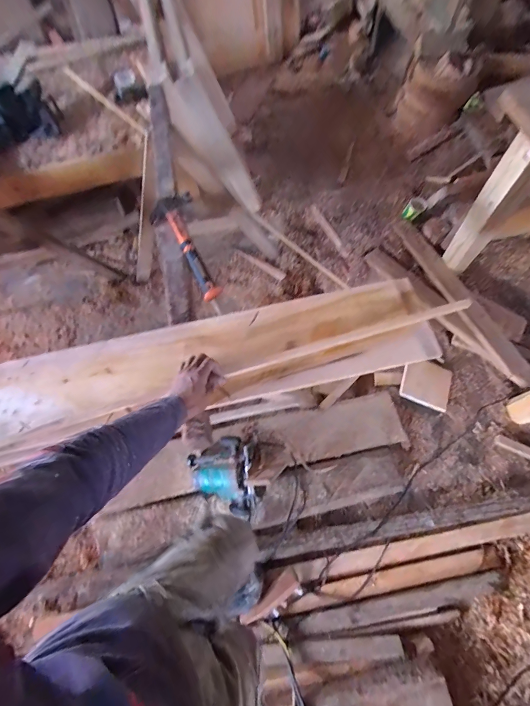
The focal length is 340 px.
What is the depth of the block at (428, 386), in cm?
141.1
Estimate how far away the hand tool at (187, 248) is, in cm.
84.5
